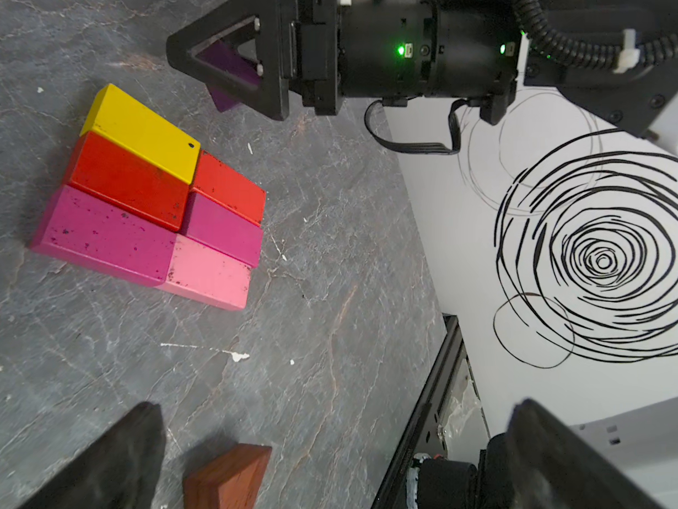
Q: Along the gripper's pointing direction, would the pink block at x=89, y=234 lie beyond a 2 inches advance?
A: Yes.
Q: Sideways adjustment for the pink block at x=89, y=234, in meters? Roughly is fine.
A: Estimate: 0.12 meters left.
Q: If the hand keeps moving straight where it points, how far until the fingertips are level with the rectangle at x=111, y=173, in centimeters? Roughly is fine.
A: Roughly 12 centimeters ahead of the tips.
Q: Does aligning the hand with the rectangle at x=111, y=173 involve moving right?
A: No.
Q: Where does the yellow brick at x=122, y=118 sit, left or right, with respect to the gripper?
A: The yellow brick at x=122, y=118? left.
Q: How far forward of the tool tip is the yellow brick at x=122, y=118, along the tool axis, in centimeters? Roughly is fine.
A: Approx. 14 centimeters.
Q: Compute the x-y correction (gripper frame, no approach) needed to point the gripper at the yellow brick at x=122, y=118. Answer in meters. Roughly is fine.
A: You'd move 0.12 meters left and 0.04 meters up.
